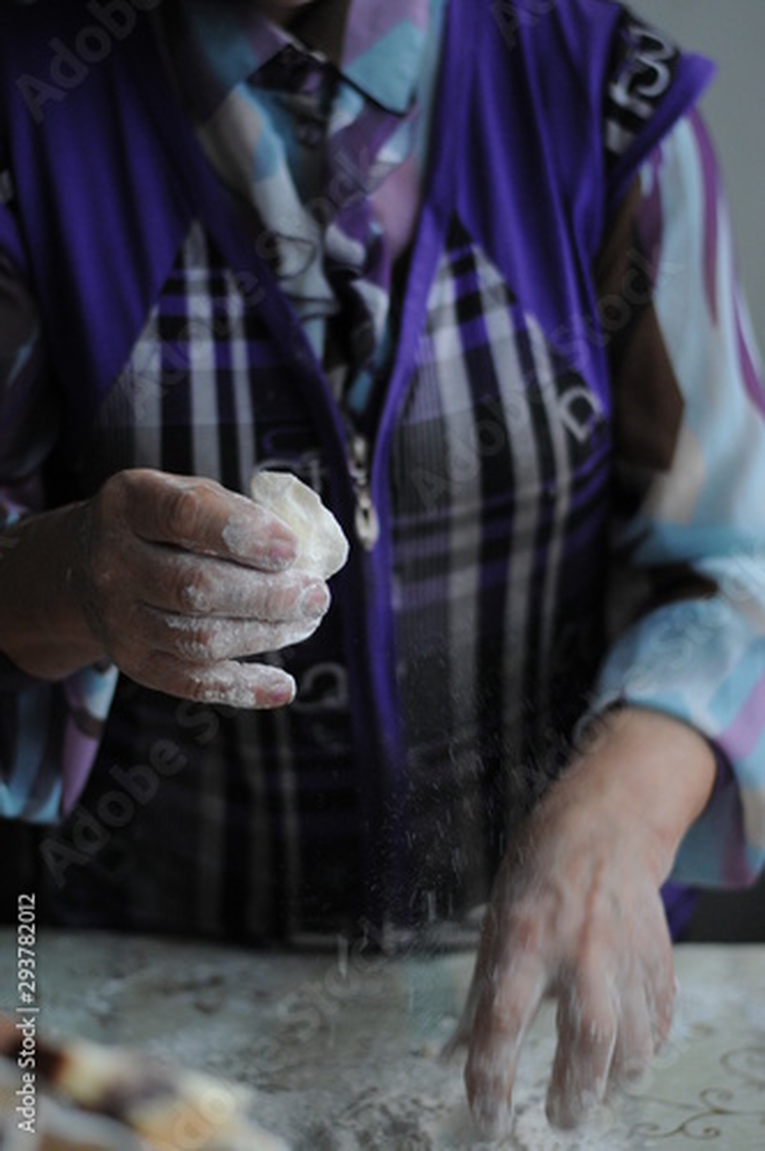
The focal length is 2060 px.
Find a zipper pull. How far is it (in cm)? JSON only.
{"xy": [362, 496], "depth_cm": 101.3}
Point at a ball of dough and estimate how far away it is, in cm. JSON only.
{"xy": [303, 521], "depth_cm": 86.3}
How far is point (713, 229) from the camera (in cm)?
108.7
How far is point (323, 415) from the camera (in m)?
1.015
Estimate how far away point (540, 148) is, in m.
1.063
